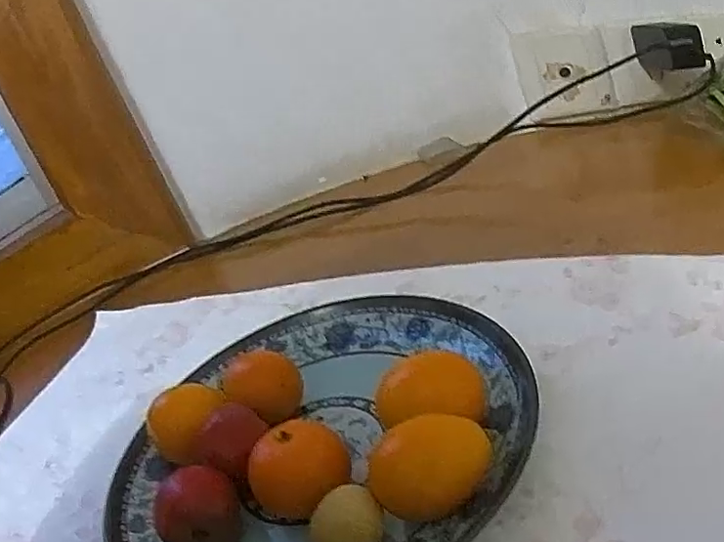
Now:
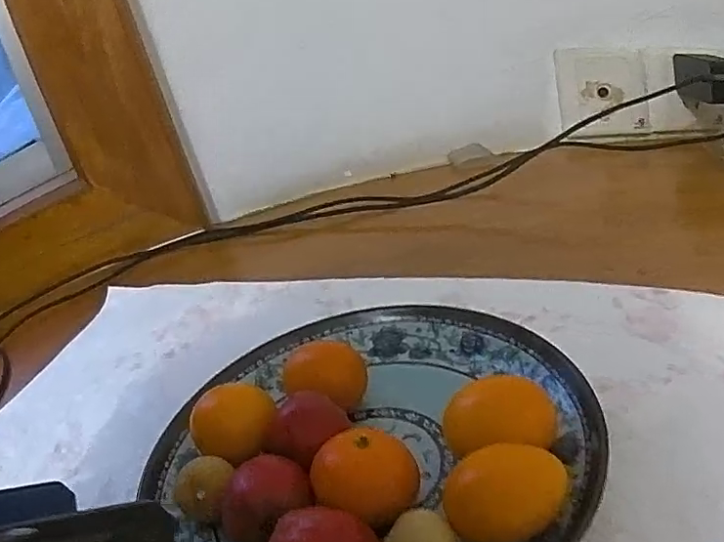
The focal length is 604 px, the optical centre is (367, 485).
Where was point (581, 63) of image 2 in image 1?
[538, 46]
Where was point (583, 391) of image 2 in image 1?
[518, 360]
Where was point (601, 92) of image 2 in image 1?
[562, 72]
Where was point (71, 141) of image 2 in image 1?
[53, 174]
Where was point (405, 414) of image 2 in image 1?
[353, 401]
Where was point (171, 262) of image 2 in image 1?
[157, 281]
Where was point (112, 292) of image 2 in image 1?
[100, 316]
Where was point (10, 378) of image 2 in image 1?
[11, 404]
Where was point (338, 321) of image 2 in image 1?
[293, 321]
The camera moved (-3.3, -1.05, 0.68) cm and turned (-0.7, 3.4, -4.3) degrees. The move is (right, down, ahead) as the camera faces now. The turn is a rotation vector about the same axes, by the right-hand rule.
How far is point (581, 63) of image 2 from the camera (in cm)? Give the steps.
Same point in image 1: (538, 46)
Lens distortion: too large to triangulate
Estimated depth: about 41.5 cm
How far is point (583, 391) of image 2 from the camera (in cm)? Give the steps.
Same point in image 1: (518, 360)
Lens distortion: too large to triangulate
Estimated depth: about 20.9 cm
